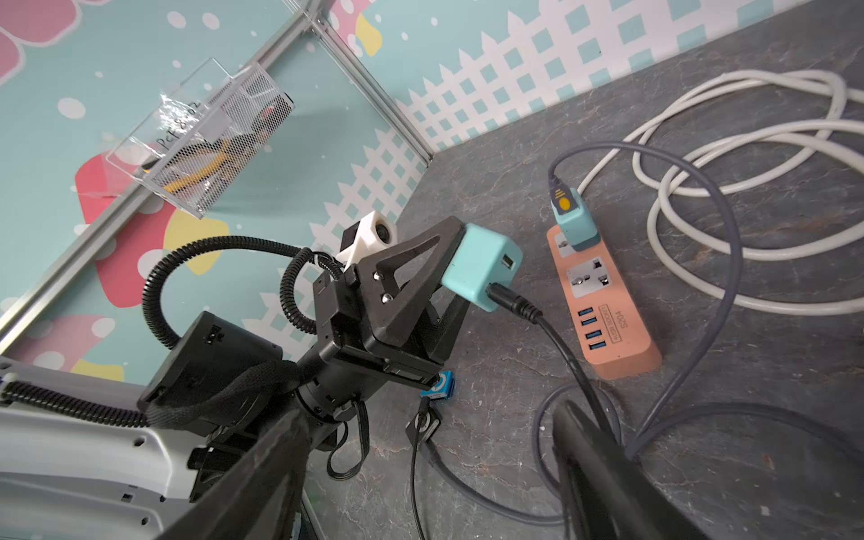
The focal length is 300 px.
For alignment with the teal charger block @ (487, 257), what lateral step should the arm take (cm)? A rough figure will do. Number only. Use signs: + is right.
+3

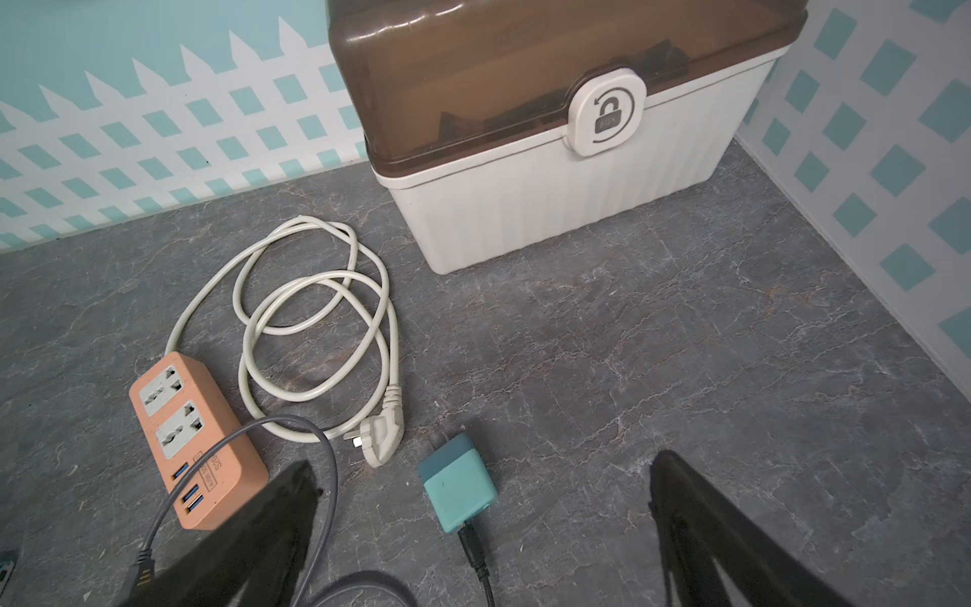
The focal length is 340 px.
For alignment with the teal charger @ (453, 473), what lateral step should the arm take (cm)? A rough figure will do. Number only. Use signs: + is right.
-2

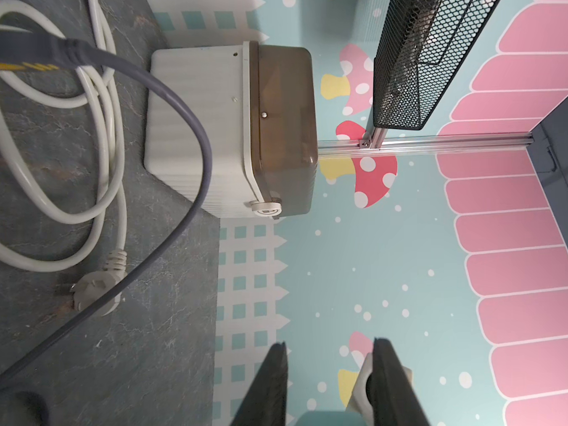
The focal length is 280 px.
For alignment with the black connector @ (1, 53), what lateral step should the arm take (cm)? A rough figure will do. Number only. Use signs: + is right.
-10

